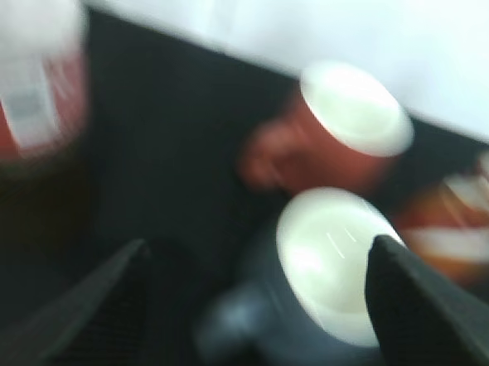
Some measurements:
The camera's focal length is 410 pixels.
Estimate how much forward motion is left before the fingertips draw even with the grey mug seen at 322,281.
0.050m
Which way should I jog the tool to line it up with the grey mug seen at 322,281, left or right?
right
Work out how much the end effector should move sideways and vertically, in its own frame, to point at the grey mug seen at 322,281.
right: 0.028m, down: 0.045m
